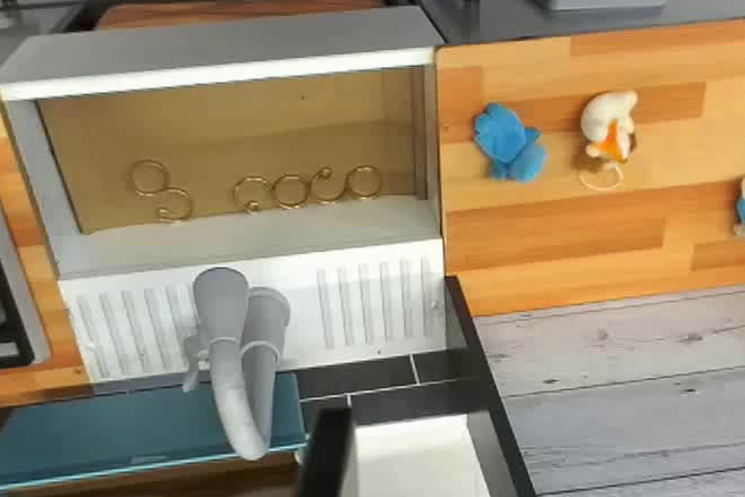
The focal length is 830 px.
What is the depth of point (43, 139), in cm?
70.2
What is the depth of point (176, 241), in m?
0.76
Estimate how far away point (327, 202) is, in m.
0.80
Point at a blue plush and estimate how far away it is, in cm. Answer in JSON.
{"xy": [506, 139], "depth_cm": 66.7}
